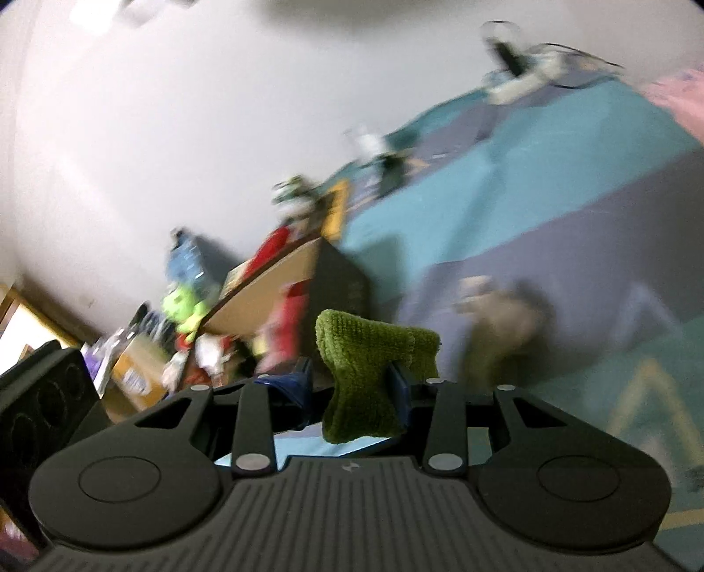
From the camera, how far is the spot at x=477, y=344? 21.4 cm.
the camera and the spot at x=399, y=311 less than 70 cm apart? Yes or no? Yes.
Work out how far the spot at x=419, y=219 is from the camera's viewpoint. 44.9 cm.
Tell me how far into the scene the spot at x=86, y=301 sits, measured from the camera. 138.0 cm.
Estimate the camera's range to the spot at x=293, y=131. 65.5 cm.
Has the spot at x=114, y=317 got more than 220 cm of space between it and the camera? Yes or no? No.
